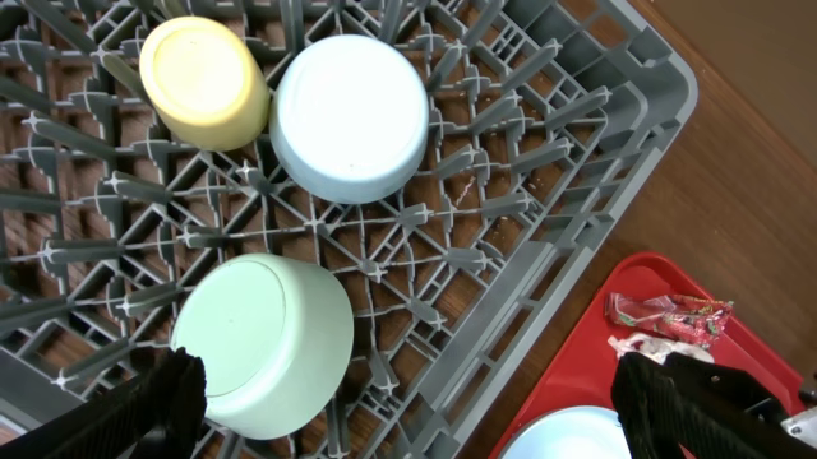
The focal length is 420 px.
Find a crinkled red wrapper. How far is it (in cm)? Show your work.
Pixel: (687, 318)
Edges: (665, 335), (671, 295)
Size in pixels = √((671 - 665)² + (335 - 295)²) = 40 px
Real size ≈ 4.0 cm
Depth = focal length × real size / size in pixels = 420 × 4.0 / 40 = 42.0 cm
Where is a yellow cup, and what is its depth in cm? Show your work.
Pixel: (202, 78)
Edges: (154, 108), (253, 59)
Size in pixels = √((253 - 154)² + (108 - 59)²) = 110 px
Real size ≈ 5.8 cm
Depth = focal length × real size / size in pixels = 420 × 5.8 / 110 = 22.1 cm
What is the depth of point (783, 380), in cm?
43.9
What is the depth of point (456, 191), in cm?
37.3
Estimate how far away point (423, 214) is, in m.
0.310
